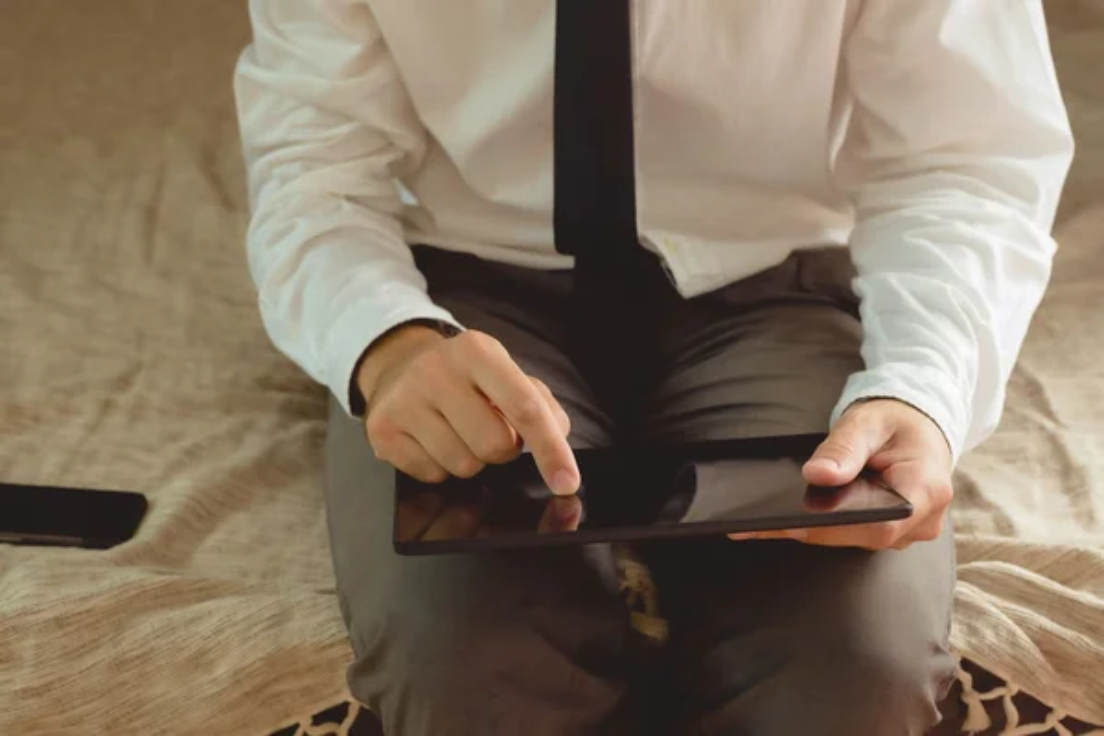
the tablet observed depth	93.9 centimetres
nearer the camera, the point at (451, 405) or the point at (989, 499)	the point at (451, 405)
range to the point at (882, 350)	103.4 centimetres
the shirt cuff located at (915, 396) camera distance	98.3 centimetres
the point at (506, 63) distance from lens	110.6 centimetres
